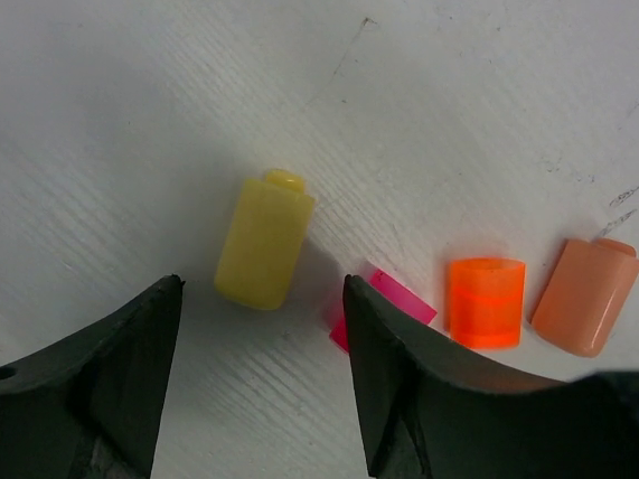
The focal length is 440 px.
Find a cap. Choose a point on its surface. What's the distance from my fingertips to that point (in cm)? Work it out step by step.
Where the fingertips would meet: pixel (268, 286), depth ≈ 14.8 cm
Cap: pixel (485, 291), depth ≈ 15.2 cm
Ahead = object depth - fingertip depth = 15.2 - 14.8 = 0.4 cm
Right of the fingertips ≈ 7.6 cm
Down from the fingertips ≈ 0.3 cm
Distance = sqrt(ahead^2 + right^2 + down^2) = sqrt(0.4^2 + 7.6^2 + 0.3^2) = 7.6 cm
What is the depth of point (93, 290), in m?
0.148
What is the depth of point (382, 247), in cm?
15.9
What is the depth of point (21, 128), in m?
0.139
